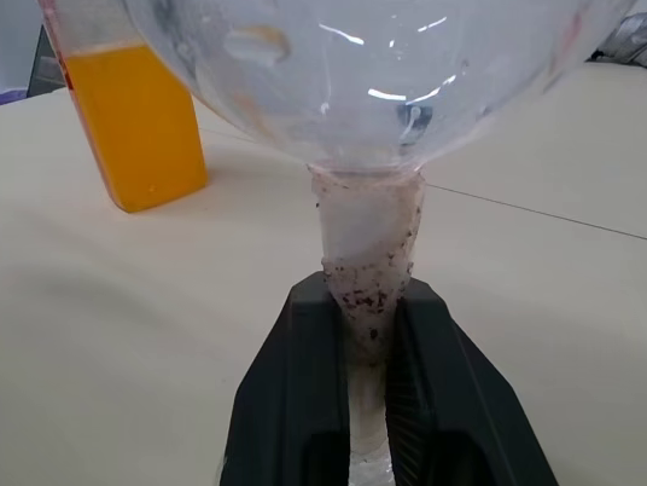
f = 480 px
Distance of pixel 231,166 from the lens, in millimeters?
Close to 326mm.
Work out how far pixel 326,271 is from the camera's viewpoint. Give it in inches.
Approximately 3.0in.
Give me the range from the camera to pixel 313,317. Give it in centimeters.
It's about 7.2cm away.
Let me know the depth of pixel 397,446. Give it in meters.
Approximately 0.073m.
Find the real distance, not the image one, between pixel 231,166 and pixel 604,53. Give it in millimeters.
My estimate is 353mm.
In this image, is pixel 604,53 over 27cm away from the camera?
yep
